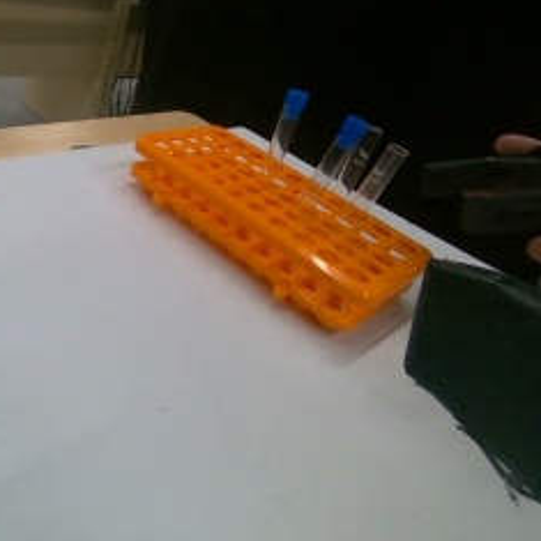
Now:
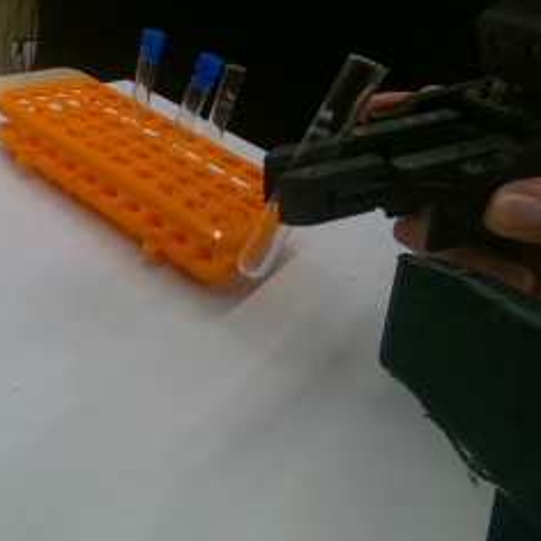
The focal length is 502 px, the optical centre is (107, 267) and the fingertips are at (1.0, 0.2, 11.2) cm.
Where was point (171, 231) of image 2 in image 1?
[300, 277]
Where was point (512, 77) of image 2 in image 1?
out of view
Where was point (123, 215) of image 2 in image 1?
[254, 258]
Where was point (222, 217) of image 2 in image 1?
[354, 269]
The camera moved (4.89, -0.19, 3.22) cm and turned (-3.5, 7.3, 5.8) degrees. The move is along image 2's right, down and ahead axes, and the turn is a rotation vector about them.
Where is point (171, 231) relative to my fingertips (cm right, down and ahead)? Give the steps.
Same point in image 1: (300, 277)
Lens distortion: small
Without the rotation = (300, 277) rotated by (3.5, -7.3, -5.8) degrees = (229, 231)
Disparity in x = 229 - 171 = 58 px
Pixels from centre = 229 - 107 = 122 px
Depth = (focal length * move right - pixels from centre * move ahead) / disparity = (502 * 4.89 - 122 * 3.22) / 58 = (2454.78 - 392.84) / 58 = 2061.94 / 58 = 35.6 cm
Right of the camera = (x - centre x) * depth / focal length = (171 - 107) * 35.6 / 502 = 4.5 cm
Down from the camera = (y - centre y) * depth / focal length = (231 - 267) * 35.6 / 502 = -2.6 cm
From the fingertips = (right, down, depth) - fingertips = (4.5, -2.6, 35.6) - (1.0, 0.2, 11.2) = (3.5, -2.8, 24.4) cm
If I closed now, would that point be between the fingertips? no
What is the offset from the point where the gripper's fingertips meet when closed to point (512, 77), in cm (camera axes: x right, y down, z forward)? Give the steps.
Same point in image 1: out of view, so can't triangulate
Depth ~ 20.3 cm
Right of the camera ~ 16.6 cm
Down from the camera ~ -7.8 cm
From the fingertips = (right, down, depth) - fingertips = (16.6, -7.8, 20.3) - (1.0, 0.2, 11.2) = (15.6, -8.0, 9.1) cm
If I closed now, would that point be between the fingertips? no
